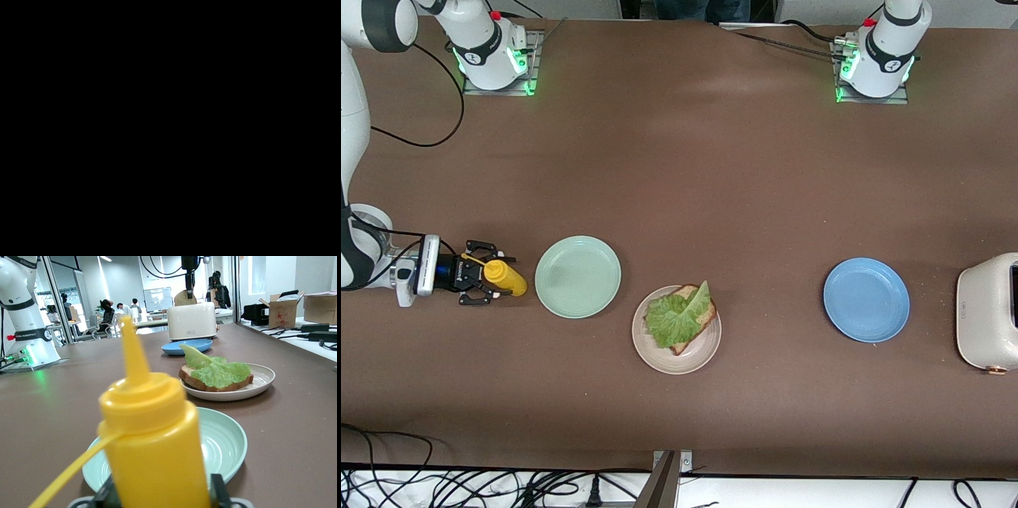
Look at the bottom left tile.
How close are the fingertips to the upright yellow squeeze bottle at [154, 435], distance-wise?
Options: 9 cm | 5 cm
-> 9 cm
